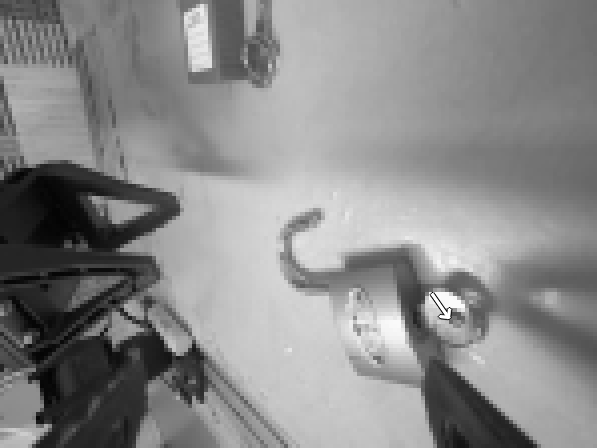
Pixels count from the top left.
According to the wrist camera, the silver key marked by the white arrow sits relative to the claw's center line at 0.1 cm up.
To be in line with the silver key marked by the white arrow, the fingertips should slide 6.3 cm right.
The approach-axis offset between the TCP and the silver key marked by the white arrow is 2.3 cm.
